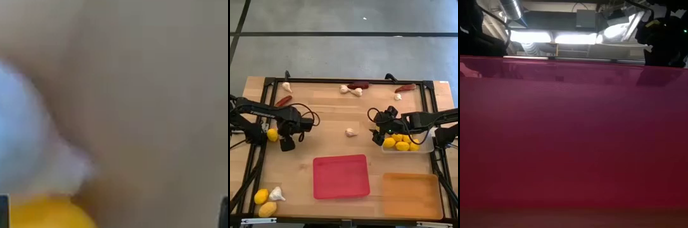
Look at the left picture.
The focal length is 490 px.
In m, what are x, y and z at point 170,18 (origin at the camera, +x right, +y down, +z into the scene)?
(0.014, -0.024, 0.126)

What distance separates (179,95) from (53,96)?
36mm

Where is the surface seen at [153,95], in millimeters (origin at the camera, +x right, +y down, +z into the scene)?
(11, -5, 142)

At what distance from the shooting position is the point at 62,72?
137mm

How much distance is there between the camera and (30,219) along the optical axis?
0.447 feet

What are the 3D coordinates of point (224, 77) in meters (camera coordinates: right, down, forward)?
(0.030, -0.010, 0.138)

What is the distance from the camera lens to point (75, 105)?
0.144 metres

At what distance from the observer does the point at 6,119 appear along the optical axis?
10.8 cm

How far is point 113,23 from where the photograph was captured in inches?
5.00

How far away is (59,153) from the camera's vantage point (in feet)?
0.461

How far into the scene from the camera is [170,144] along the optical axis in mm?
154

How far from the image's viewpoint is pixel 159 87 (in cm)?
14.0

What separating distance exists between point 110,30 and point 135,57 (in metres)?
0.011

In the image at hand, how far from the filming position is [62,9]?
0.125 metres

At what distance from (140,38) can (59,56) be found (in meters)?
0.023

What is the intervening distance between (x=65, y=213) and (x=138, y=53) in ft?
0.172
